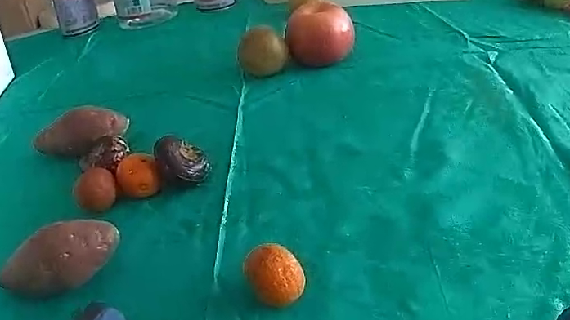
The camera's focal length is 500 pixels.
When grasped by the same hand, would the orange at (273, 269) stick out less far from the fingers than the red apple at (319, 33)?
yes

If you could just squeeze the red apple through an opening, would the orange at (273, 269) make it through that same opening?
yes

